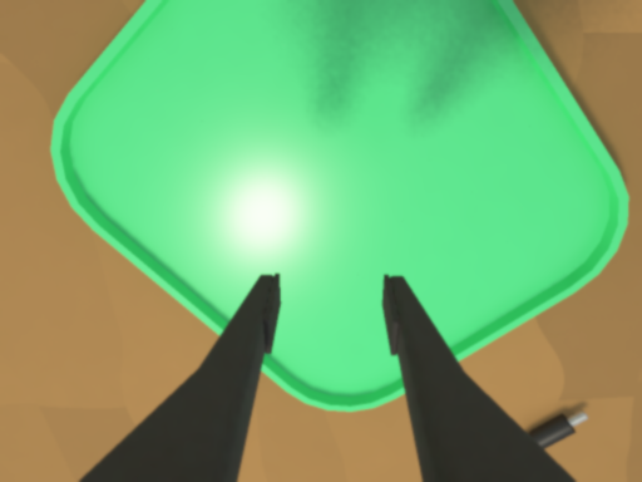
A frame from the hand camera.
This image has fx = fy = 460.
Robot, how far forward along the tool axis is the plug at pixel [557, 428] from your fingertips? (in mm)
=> 78 millimeters
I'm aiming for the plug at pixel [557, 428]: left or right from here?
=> Right
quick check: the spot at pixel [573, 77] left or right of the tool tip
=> Right
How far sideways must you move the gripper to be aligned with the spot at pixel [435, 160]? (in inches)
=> Right by 1.8 inches
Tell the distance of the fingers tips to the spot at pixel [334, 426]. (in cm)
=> 17.6 centimeters
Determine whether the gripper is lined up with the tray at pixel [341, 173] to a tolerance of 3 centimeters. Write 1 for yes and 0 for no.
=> 1
